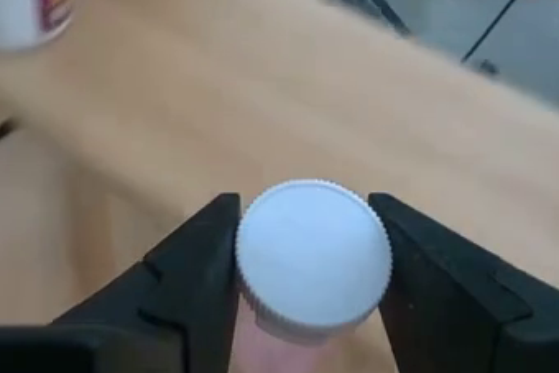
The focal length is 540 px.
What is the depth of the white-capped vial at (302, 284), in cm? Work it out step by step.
Physical size ≈ 2.4 cm
Edge pixels: (240, 284), (386, 286)
Apparent size = sqrt((386 - 240)^2 + (286 - 284)^2) = 146 px
Depth = focal length * physical size / apparent size = 540 * 2.4 / 146 = 8.9 cm
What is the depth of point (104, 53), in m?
0.27
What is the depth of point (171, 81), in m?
0.26
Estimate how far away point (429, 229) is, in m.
0.09
